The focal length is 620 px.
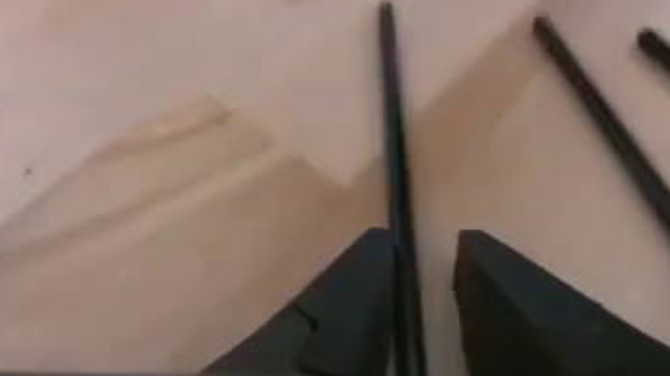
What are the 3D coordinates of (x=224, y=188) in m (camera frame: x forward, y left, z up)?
(0.108, 0.019, 0.000)

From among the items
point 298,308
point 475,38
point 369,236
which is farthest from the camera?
point 475,38

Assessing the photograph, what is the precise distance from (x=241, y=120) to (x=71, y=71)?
0.140ft

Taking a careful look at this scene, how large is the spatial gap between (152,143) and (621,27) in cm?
9.7

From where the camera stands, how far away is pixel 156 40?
0.134m

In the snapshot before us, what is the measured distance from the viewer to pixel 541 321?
0.070 metres

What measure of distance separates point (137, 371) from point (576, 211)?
0.240 feet

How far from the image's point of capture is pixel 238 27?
0.416 ft

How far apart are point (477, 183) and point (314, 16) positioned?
0.167 ft

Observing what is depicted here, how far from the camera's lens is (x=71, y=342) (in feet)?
0.325

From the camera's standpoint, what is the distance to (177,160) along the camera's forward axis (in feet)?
0.382

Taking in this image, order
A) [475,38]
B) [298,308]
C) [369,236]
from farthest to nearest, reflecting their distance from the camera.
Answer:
1. [475,38]
2. [369,236]
3. [298,308]

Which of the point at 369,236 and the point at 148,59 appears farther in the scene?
the point at 148,59

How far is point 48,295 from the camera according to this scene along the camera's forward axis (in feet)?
0.340

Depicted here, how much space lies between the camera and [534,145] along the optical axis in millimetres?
108

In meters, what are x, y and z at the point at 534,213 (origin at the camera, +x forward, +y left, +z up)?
(0.101, -0.033, -0.004)

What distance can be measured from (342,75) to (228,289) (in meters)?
0.046

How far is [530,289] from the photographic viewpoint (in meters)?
0.079

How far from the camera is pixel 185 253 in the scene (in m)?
0.106

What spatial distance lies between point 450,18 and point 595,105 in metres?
0.035

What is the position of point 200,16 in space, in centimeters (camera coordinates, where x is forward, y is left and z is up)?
(13.7, 3.0, 3.8)

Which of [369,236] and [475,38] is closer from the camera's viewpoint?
[369,236]

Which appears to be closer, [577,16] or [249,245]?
[249,245]
